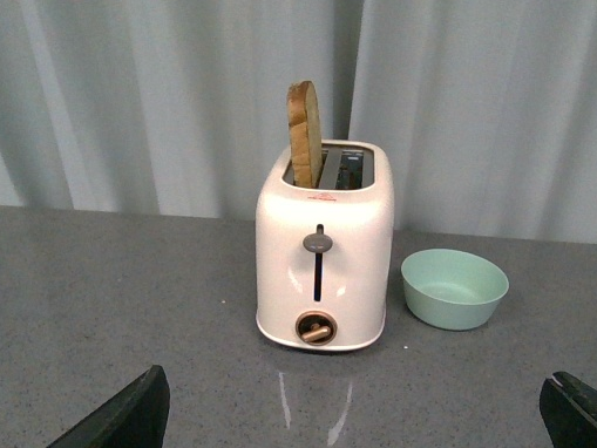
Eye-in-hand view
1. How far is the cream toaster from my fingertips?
0.29 meters
